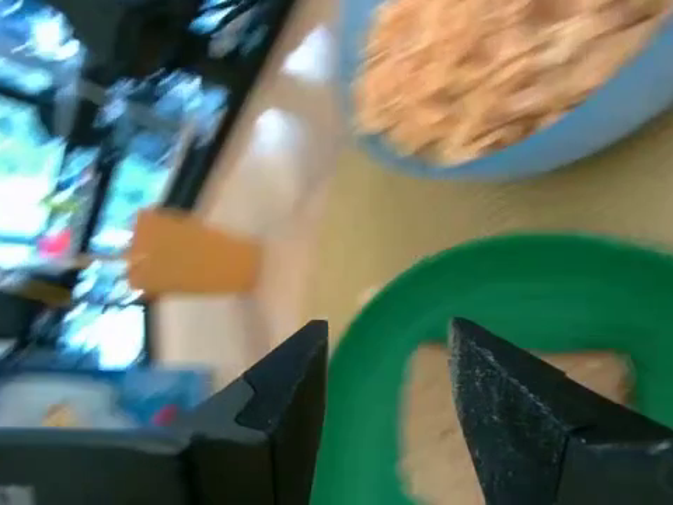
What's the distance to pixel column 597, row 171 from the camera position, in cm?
Depth: 17.9 cm.
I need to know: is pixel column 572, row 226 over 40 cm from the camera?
no
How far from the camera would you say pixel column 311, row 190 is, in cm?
It's 36.8 cm away.
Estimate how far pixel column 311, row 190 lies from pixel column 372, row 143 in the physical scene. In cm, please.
Looks like 17.3 cm.
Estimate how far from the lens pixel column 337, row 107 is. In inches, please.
14.2 in.
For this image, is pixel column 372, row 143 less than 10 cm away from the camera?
no
